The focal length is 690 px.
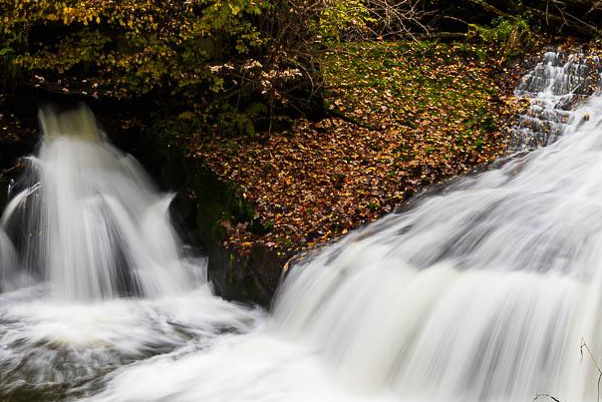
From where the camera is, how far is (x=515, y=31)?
46.9ft

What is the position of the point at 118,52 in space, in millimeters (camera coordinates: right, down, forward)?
(-2605, -2134, 10813)

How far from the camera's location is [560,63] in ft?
44.2

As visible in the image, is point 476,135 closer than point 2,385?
No

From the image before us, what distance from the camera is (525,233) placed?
26.7ft

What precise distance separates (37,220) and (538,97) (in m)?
8.86

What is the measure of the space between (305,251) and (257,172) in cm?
176

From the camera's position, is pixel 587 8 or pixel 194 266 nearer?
pixel 194 266

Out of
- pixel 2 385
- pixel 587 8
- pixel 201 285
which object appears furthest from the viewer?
pixel 587 8

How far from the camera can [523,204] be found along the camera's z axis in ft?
29.6

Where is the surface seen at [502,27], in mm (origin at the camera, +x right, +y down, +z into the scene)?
(4316, -3689, 14553)

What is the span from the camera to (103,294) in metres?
10.0

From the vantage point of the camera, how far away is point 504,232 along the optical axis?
8336 millimetres

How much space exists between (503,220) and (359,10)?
4.79 metres

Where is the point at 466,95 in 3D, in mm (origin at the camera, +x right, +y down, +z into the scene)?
(3151, -1993, 12900)

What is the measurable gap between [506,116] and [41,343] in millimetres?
8490

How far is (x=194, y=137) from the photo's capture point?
11211mm

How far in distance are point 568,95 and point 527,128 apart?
49.3 inches

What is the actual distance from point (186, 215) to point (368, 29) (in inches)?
189

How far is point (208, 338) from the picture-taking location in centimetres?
885

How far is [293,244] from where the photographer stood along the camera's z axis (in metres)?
9.60

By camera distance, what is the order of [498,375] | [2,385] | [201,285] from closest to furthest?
1. [498,375]
2. [2,385]
3. [201,285]

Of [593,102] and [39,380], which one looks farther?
[593,102]
